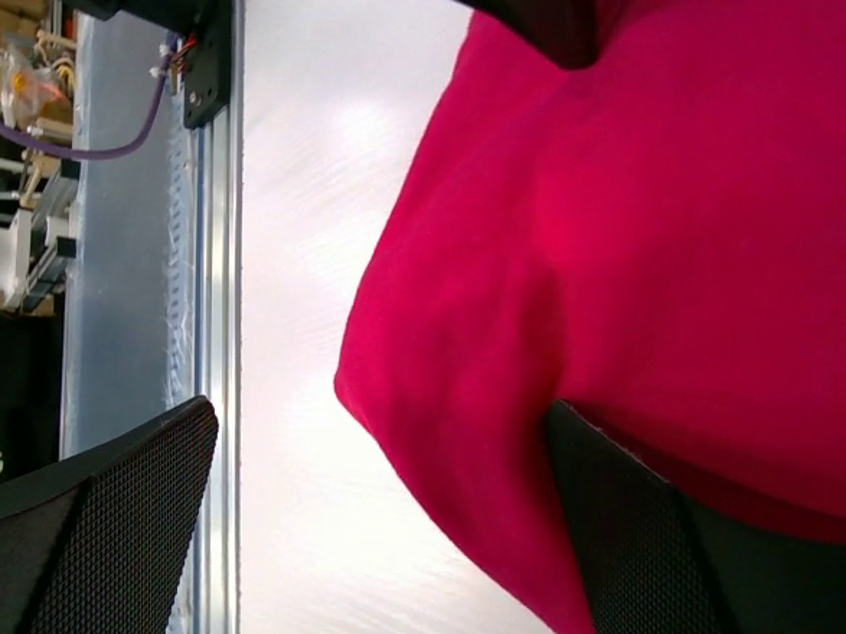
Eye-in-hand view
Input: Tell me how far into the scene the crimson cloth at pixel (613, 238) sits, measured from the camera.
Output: I'd estimate 0.141 m.
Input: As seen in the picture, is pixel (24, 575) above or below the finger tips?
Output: In the picture, pixel (24, 575) is below the finger tips.
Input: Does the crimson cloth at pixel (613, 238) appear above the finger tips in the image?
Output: Yes.
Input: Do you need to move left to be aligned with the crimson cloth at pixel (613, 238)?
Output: no
